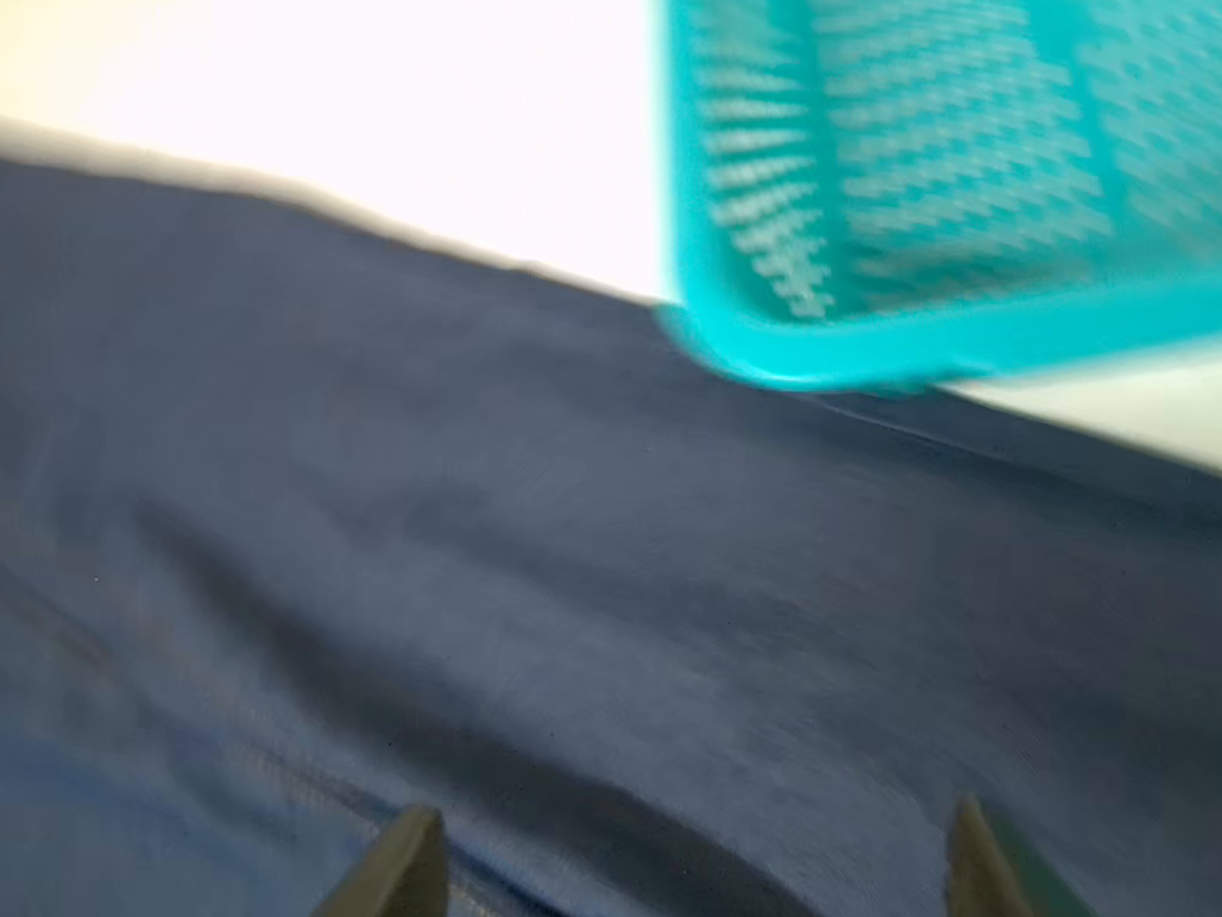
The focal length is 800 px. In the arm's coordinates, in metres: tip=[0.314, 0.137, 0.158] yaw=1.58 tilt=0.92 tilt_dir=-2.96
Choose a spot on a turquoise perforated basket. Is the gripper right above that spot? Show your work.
Turquoise perforated basket: at (1180, 19)
Going straight down, the gripper lands at: (794, 815)
Gap right in the image ≈ 0.150 m
Gap up in the image ≈ 0.237 m
Image right, in the arm's axes = (cos(yaw), sin(yaw)) = (cos(1.58), sin(1.58)) = (-0.009, 1.000)
Image up, in the arm's axes = (-sin(yaw), cos(yaw)) = (-1.000, -0.009)
Move = gap right × image right + gap up × image up = 0.150 × (-0.009, 1.000) + 0.237 × (-1.000, -0.009) = (-0.238, 0.148) m
Target = tip + move = (0.314, 0.137) + (-0.238, 0.148) = (0.076, 0.285) m
Length of the move = √((-0.238)² + 0.148²) = 0.280 m
Lined up (within 0.02 m)? 0.280 ≥ 0.02, so no
